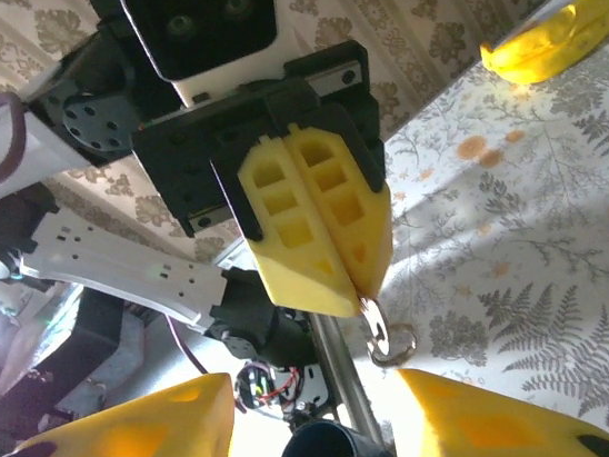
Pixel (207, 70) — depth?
156 mm
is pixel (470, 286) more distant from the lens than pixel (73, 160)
yes
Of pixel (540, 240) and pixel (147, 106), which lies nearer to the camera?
pixel (147, 106)
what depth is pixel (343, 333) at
541 mm
